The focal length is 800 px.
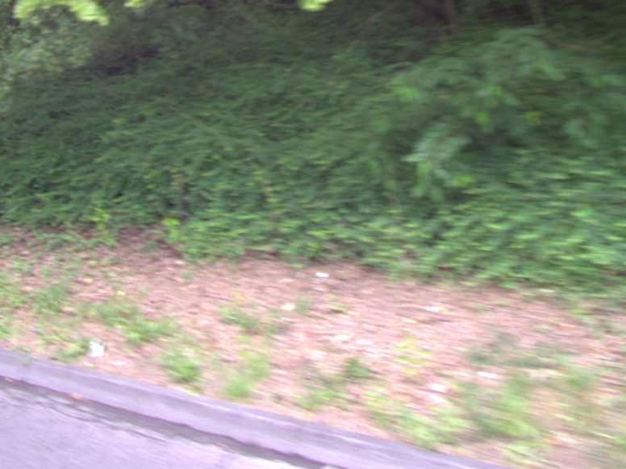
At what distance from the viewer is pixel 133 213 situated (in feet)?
23.2

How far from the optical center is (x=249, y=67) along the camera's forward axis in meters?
8.30

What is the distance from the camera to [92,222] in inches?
286

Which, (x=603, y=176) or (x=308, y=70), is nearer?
(x=603, y=176)

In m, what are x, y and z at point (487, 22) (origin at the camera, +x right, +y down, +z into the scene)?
(1.67, -2.03, 8.25)

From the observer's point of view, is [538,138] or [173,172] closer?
[538,138]

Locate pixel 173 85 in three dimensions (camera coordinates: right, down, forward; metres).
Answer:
(-1.48, -1.54, 8.45)

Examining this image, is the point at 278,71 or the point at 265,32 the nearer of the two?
the point at 278,71

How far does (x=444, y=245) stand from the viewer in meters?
5.78

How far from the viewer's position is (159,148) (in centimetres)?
723

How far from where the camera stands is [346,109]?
7130 millimetres

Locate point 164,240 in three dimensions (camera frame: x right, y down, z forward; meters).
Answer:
(-1.23, 0.06, 6.71)

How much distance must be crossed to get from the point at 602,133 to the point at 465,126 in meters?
0.81

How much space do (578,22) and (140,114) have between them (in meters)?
4.17

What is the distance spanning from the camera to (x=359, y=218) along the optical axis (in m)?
6.11

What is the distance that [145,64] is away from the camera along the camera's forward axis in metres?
10.1

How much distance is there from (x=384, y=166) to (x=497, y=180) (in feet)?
2.55

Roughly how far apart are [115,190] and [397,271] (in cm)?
292

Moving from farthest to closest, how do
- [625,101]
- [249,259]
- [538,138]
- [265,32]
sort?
[265,32]
[249,259]
[538,138]
[625,101]

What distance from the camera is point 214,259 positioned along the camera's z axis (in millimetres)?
6309

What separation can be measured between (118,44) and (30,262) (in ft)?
16.4

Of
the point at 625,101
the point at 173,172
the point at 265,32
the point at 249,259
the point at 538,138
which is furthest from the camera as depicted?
the point at 265,32

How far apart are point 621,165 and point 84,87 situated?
6.39 m
